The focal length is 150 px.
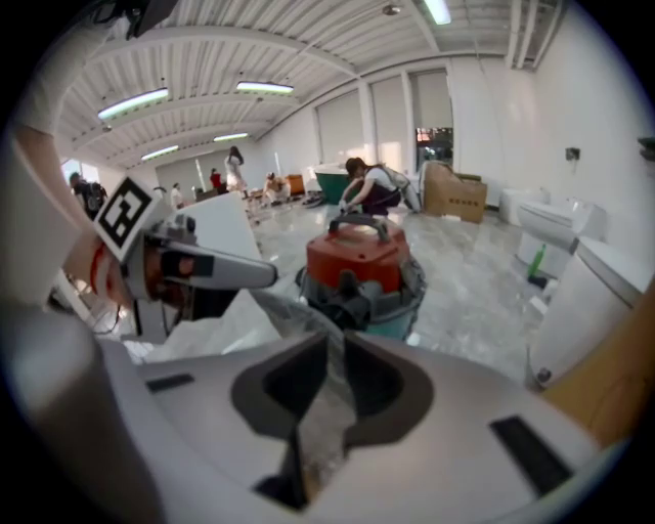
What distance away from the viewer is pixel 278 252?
1305 mm

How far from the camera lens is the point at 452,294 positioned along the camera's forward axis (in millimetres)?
658

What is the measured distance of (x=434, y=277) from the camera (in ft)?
2.565

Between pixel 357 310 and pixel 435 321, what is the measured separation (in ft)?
1.824

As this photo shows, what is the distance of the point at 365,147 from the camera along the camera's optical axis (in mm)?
3032

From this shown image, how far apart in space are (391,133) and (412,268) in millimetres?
3626

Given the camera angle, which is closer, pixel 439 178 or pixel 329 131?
pixel 439 178

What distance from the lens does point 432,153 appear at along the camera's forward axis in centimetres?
227.5

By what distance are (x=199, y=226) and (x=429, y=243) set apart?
165.0cm

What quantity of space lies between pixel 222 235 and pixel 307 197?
10.655 feet

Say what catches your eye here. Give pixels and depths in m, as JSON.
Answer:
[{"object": "vacuum cleaner", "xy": [358, 260], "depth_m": 0.247}]

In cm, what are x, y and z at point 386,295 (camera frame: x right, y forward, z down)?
(9.9, 26.5, 7.0)

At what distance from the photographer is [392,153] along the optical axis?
2.807 metres

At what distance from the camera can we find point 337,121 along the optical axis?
3183mm

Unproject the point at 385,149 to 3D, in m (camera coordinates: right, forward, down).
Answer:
(1.170, 2.873, -2.337)

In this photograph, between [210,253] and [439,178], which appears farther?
[439,178]

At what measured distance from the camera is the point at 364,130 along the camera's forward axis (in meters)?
2.819

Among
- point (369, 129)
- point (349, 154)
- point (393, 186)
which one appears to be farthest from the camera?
point (349, 154)
